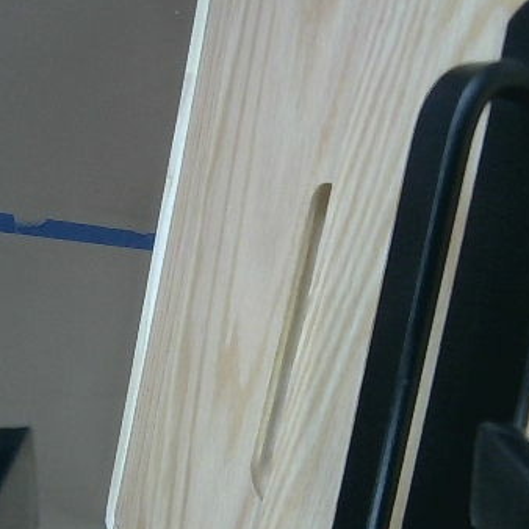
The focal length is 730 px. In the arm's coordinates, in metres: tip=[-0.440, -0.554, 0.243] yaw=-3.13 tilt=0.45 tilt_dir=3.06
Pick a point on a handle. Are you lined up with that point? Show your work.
Handle: at (399, 413)
Spot straight below the gripper: (24, 237)
Gap right in the picture ≈ 0.035 m
Gap up in the picture ≈ 0.003 m
Picture right, in the arm's axes = (cos(yaw), sin(yaw)) = (cos(-3.13), sin(-3.13)) = (-1.000, -0.012)
Picture up, in the arm's axes = (-sin(yaw), cos(yaw)) = (0.012, -1.000)
Move = gap right × picture right + gap up × picture up = 0.035 × (-1.000, -0.012) + 0.003 × (0.012, -1.000) = (-0.035, -0.003) m
Target = tip + move = (-0.440, -0.554) + (-0.035, -0.003) = (-0.475, -0.557) m
Distance to move = √((-0.035)² + (-0.003)²) = 0.035 m
Lined up (within 0.02 m)? 0.035 ≥ 0.02, so no
